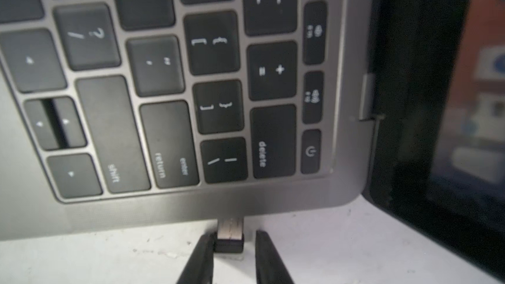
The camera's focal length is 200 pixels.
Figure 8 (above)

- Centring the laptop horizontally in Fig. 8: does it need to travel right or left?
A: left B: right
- B
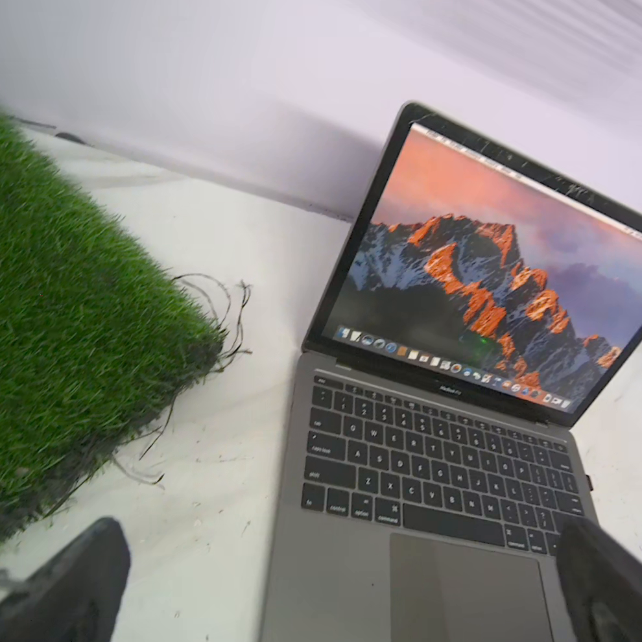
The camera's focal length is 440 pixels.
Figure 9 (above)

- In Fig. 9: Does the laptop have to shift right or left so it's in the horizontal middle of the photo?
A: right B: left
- B
